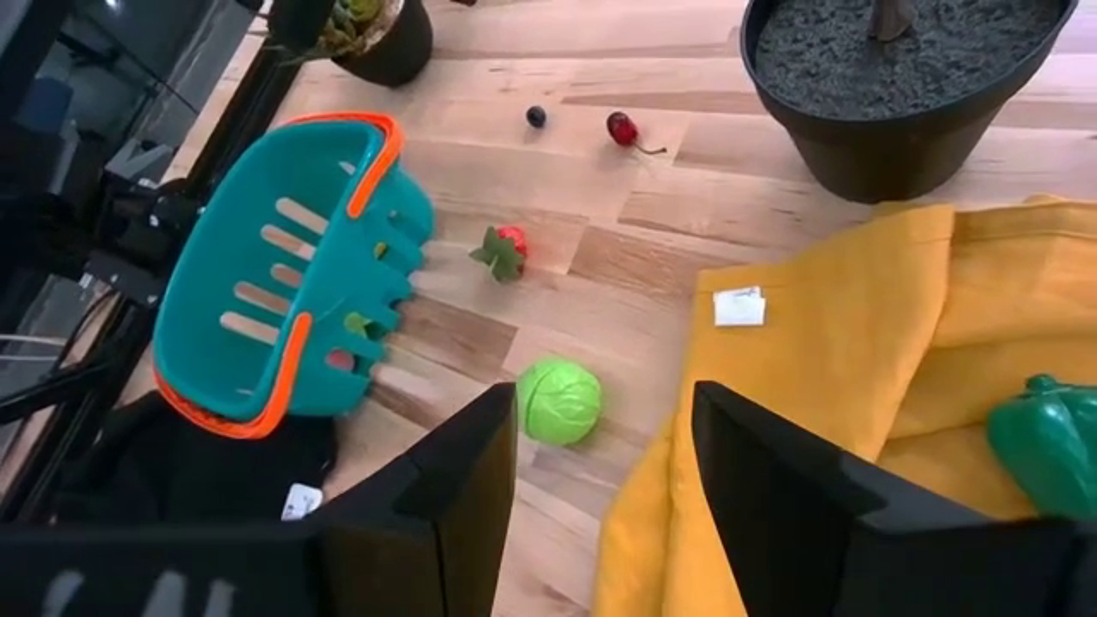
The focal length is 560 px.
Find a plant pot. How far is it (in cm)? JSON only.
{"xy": [881, 160], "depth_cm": 24.8}
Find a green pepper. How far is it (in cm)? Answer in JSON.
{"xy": [1041, 425], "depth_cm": 20.5}
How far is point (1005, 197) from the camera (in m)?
0.274
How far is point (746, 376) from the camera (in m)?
0.283
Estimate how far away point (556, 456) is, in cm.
33.4
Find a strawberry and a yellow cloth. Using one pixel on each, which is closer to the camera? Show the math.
Strawberry: at (504, 251), depth ≈ 37.3 cm
Yellow cloth: at (935, 305), depth ≈ 23.6 cm
Depths: 23.6 < 37.3
Closer to the camera: yellow cloth
